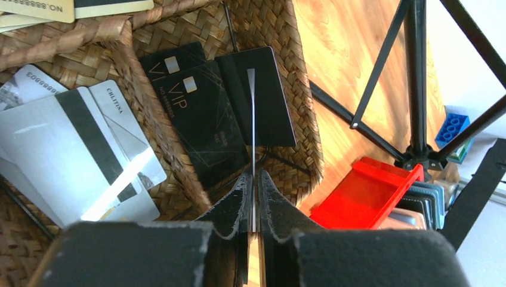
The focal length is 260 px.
the basket at [286, 36] left-right offset relative to the gripper = Right by 0.8 in
fingers to the basket at [286, 36] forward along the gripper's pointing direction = 3.0 in
